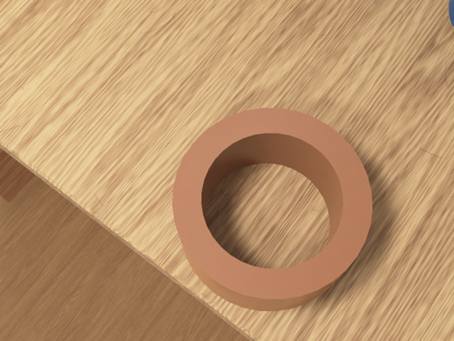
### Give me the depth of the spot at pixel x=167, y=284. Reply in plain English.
Around 127.7 centimetres.

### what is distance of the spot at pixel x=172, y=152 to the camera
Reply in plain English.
39.1 centimetres.

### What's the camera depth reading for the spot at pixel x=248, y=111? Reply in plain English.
Close to 34.8 centimetres.

